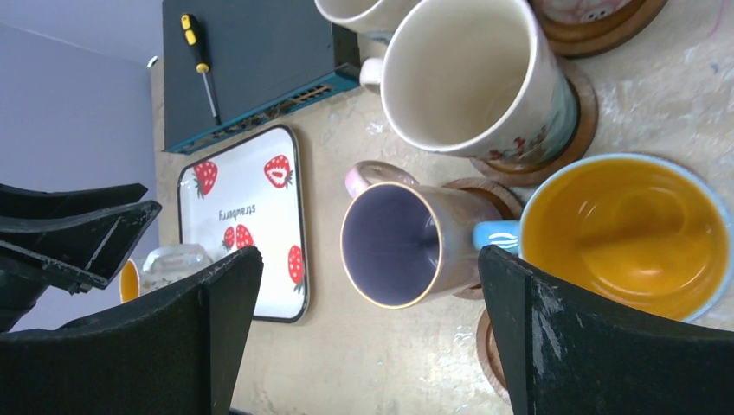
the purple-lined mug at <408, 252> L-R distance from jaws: Right 0.032 m.
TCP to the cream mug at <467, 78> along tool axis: 0.175 m.
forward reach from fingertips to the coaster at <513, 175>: 0.140 m.
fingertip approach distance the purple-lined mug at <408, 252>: 0.094 m.
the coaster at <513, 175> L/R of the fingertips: Right.
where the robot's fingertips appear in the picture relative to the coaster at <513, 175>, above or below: Below.
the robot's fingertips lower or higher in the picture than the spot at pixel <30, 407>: Higher.
